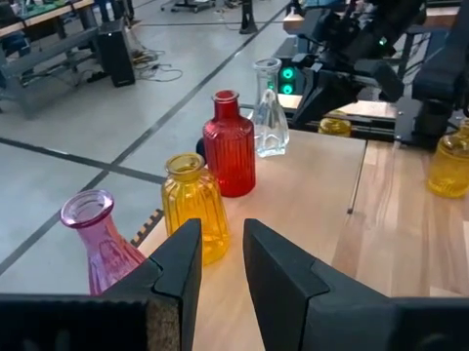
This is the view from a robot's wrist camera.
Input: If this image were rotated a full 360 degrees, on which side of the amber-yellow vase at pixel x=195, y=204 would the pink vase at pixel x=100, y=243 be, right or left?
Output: left
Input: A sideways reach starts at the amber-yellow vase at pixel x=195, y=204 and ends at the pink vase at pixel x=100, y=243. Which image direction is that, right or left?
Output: left
